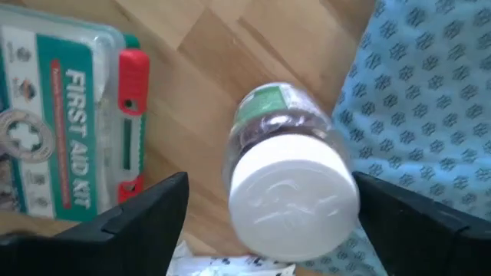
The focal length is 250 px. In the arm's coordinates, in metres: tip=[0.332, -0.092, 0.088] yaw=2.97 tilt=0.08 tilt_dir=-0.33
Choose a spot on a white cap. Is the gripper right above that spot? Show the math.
White cap: pixel (294, 202)
Spot straight below the gripper: (274, 181)
Gap right in the image ≈ 0.007 m
Gap up in the image ≈ 0.001 m
Image right, in the arm's axes = (cos(yaw), sin(yaw)) = (cos(2.97), sin(2.97)) = (-0.985, 0.171)
Image up, in the arm's axes = (-sin(yaw), cos(yaw)) = (-0.171, -0.985)
Move = gap right × image right + gap up × image up = 0.007 × (-0.985, 0.171) + 0.001 × (-0.171, -0.985) = (-0.007, 0.000) m
New position = tip + move = (0.332, -0.092) + (-0.007, 0.000) = (0.325, -0.092) m
Distance to move = √((-0.007)² + 0.000²) = 0.007 m
Lined up (within 0.02 m)? 0.007 < 0.02, so yes
